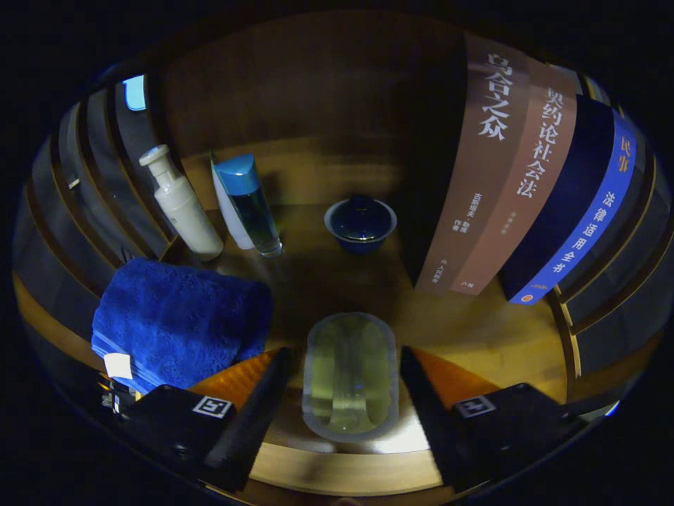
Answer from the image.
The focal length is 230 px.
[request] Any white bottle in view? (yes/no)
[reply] yes
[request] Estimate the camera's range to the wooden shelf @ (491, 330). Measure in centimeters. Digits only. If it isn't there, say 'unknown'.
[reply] 18.1
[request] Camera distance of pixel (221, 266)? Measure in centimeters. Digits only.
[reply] 27.3
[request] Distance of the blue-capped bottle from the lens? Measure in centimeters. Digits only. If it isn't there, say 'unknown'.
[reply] 20.5
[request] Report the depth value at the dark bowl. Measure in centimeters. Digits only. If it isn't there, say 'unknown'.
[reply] 23.1
